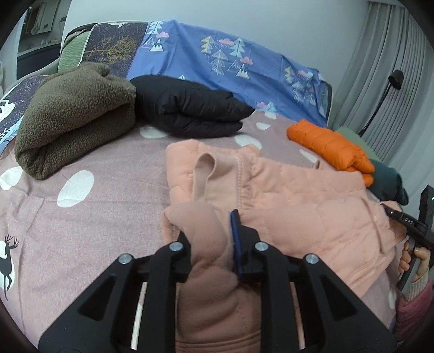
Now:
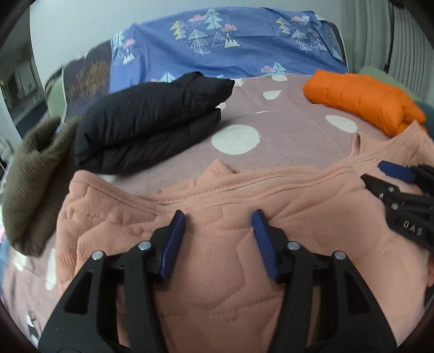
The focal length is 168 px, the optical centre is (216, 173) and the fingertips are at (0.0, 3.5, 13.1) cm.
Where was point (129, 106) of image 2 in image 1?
[200, 95]
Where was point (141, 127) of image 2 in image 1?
[203, 112]
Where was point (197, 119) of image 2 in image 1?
[230, 123]
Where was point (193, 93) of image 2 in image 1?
[233, 106]
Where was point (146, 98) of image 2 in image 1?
[209, 95]
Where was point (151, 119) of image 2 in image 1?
[210, 110]
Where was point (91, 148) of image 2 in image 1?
[174, 107]
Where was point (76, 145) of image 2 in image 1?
[163, 99]
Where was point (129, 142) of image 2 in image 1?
[194, 117]
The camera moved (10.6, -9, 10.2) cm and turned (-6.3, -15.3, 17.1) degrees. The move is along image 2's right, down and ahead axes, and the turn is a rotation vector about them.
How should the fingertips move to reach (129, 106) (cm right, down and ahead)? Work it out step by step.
In image 1: (200, 95)
Lens distortion: too large to triangulate
Depth ≈ 17.3 cm
Right of the camera ≈ -10.6 cm
Down from the camera ≈ -8.2 cm
Offset = (right, down, depth) - fingertips = (-10.6, -8.2, 17.3) - (0.0, 3.5, 13.1) = (-10.6, -11.7, 4.2) cm
Would closing now pinch that exact spot? no
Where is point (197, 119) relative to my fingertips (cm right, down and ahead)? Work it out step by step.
In image 1: (230, 123)
Lens distortion: small
Corrected for the turn = (230, 123) rotated by (6.3, 15.3, -17.1) degrees = (258, 90)
Disparity in x = 258 - 197 = 61 px
Pixels from centre = 258 - 216 = 42 px
Depth = (focal length · move right - pixels from centre · move ahead) / disparity = (168 · 10.6 - 42 · 10.2) / 61 = (1780.8 - 428.4) / 61 = 1352.4 / 61 = 22.2 cm
Right of the camera ≈ -2.6 cm
Down from the camera ≈ -7.5 cm
Offset = (right, down, depth) - fingertips = (-2.6, -7.5, 22.2) - (0.0, 3.5, 13.1) = (-2.6, -11.0, 9.1) cm
Would closing now pinch that exact spot? no
